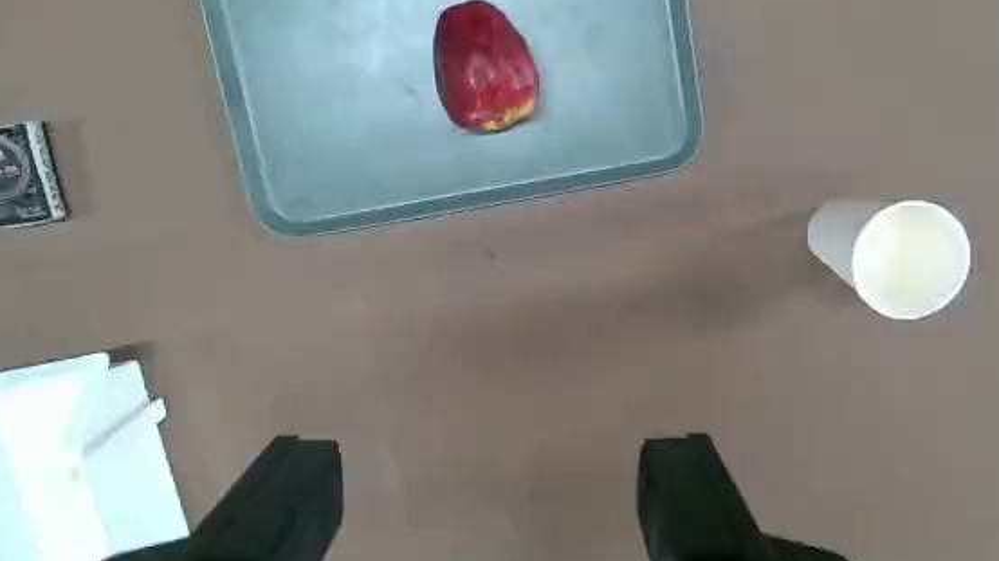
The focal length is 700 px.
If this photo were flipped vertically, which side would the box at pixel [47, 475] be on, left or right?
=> left
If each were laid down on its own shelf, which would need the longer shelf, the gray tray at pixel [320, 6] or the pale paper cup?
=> the gray tray
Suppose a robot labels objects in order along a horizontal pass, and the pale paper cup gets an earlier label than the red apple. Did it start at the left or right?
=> right
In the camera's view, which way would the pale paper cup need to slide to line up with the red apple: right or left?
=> left
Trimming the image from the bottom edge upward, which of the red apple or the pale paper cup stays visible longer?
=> the red apple
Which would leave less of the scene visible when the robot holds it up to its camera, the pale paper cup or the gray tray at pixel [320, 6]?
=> the gray tray
